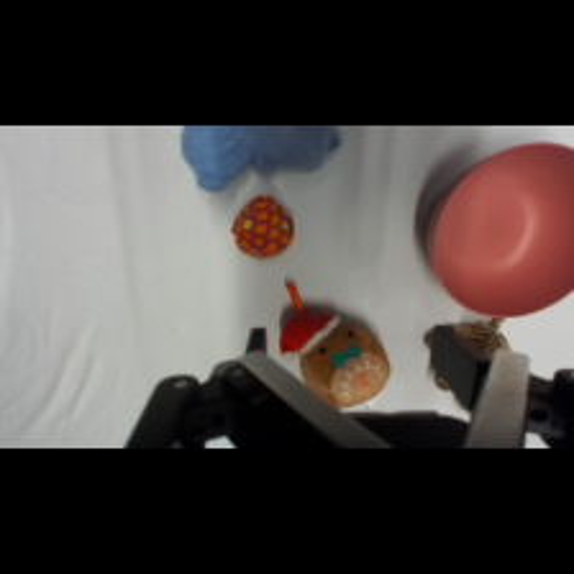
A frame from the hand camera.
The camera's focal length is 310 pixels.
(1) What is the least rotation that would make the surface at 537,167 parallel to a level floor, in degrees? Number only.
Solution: 69
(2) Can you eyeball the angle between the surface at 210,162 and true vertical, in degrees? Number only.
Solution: 80
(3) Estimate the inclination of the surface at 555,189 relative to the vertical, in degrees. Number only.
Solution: 25
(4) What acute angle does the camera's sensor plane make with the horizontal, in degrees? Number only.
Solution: 16
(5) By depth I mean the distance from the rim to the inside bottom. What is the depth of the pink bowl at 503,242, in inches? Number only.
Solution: 1.9
